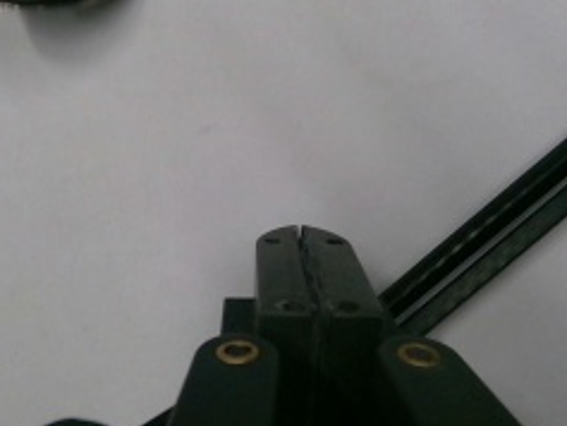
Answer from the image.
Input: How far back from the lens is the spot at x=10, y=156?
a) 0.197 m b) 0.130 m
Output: b
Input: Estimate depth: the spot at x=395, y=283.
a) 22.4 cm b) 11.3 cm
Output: b
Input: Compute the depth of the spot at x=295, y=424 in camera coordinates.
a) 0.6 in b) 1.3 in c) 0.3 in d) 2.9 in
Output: d
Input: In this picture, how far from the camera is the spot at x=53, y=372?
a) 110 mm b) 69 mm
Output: a
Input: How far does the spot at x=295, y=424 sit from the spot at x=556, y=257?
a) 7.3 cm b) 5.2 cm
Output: a
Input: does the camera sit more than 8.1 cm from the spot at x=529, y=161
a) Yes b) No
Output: a
